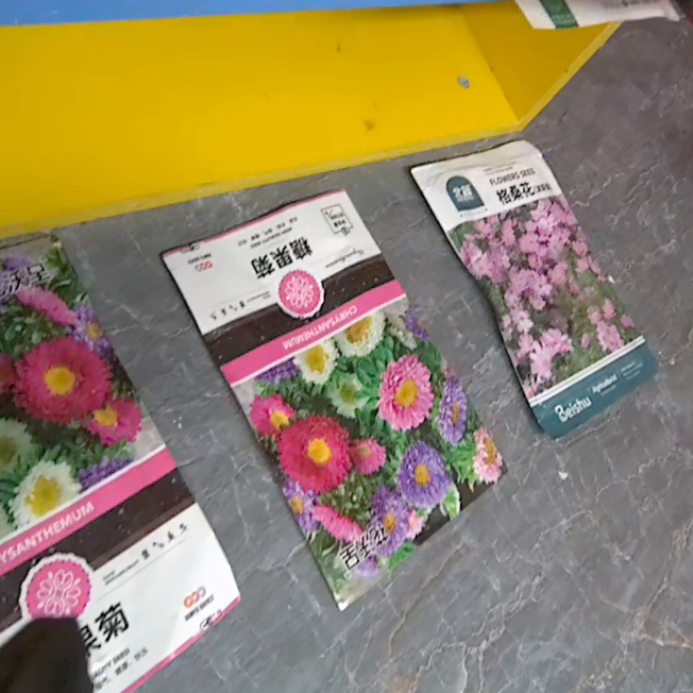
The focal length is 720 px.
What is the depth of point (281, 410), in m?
0.337
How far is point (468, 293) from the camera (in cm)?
42.4
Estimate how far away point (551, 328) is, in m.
0.426
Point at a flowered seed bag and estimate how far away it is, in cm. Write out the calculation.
Pixel: (578, 349)
Opposite edges: (477, 154), (606, 409)
Apparent span = sqrt((606 - 477)^2 + (409 - 154)^2) = 286 px
True span ≈ 16.8 cm
Distance = focal length * true span / apparent span = 720 * 16.8 / 286 = 42.3 cm
